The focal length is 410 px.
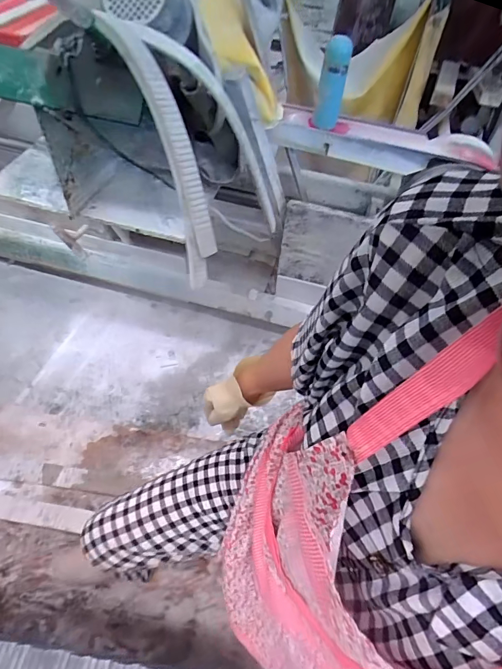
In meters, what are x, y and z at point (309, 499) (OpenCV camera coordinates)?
(0.044, 0.123, 0.305)

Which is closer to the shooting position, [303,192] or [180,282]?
[303,192]

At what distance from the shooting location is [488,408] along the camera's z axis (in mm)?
204

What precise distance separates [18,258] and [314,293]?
1.893 m

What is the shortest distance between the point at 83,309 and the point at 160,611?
164.8 cm

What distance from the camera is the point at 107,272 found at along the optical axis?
2100 mm

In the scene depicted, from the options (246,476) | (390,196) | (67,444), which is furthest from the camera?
(390,196)

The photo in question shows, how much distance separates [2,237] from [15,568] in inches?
72.25

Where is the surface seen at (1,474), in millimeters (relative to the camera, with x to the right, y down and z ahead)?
(-710, 399, 1163)

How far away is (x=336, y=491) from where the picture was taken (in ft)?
0.901

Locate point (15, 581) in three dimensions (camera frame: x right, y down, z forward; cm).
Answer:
(-56.0, 58.8, 97.1)

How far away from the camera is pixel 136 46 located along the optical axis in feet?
2.315

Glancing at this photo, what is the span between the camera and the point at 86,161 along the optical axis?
103.0 centimetres

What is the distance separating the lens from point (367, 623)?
0.302m

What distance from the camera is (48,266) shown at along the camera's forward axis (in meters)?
2.423

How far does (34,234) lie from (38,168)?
1.111 metres

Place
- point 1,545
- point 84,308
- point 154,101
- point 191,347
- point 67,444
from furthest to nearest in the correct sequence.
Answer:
point 84,308 → point 191,347 → point 67,444 → point 1,545 → point 154,101

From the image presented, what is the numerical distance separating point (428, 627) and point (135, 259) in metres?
2.028

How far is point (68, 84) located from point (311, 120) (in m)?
0.698

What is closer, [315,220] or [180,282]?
[315,220]

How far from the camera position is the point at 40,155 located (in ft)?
4.185

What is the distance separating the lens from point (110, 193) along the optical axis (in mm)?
1141

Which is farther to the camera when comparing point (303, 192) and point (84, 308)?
point (84, 308)
